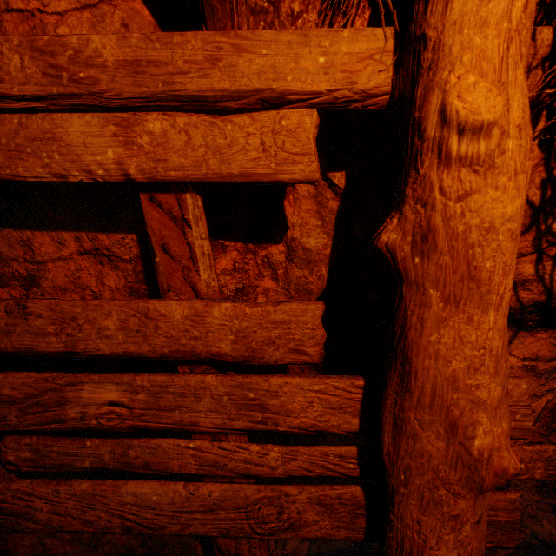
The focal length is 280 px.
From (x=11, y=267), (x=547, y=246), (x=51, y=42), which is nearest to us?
(x=51, y=42)

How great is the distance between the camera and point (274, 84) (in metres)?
1.00

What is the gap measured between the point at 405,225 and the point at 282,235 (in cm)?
80

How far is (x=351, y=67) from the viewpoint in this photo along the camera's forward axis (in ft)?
3.24

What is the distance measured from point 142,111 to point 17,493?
1.69 metres

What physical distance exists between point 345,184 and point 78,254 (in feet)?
4.81

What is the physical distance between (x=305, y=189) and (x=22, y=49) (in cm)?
123

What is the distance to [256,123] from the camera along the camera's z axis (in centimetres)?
101

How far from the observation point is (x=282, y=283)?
5.34ft

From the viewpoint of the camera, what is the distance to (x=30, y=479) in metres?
1.23

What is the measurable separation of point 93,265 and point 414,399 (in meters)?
1.62

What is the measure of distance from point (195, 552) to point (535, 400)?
2305 mm

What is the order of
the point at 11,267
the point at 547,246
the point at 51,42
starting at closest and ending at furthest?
the point at 51,42, the point at 547,246, the point at 11,267

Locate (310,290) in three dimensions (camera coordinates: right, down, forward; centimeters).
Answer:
(19, 7, 162)

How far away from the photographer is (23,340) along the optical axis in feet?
3.64

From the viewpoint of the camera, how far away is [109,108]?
3.48 ft

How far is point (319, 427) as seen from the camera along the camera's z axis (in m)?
1.13

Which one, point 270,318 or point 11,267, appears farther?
point 11,267

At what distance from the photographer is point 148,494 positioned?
118cm

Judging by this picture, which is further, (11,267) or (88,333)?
(11,267)

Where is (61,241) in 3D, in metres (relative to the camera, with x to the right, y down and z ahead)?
(-1.15, -0.19, 1.48)

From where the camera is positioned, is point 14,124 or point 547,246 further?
point 547,246

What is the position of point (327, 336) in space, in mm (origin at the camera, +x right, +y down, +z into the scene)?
(300, 352, 1668)
